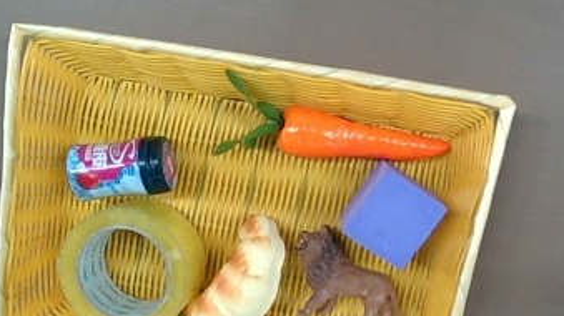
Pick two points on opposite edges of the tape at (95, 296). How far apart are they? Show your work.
Physical size ≈ 10.7 cm
Edges: (85, 220), (177, 311)
Size in the image = √((177 − 85)² + (311 − 220)²) = 129 px
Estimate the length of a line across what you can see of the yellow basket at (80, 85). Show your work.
Physical size ≈ 38.1 cm
Edges: (2, 198), (470, 271)
Size in the image = √((470 − 2)² + (271 − 198)²) = 474 px
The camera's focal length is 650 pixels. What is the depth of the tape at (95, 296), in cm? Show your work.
Distance from the camera = focal length × physical size / size in the image = 650 × 10.7 / 129 = 53.9 cm
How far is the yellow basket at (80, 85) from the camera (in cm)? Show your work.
Distance from the camera = focal length × physical size / size in the image = 650 × 38.1 / 474 = 52.2 cm
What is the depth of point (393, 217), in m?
0.508
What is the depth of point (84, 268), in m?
0.545
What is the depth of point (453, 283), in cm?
52.4
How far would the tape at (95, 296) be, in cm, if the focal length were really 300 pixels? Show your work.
Distance from the camera = focal length × physical size / size in the image = 300 × 10.7 / 129 = 24.9 cm
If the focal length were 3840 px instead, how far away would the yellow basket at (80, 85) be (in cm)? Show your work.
Distance from the camera = focal length × physical size / size in the image = 3840 × 38.1 / 474 = 308.7 cm
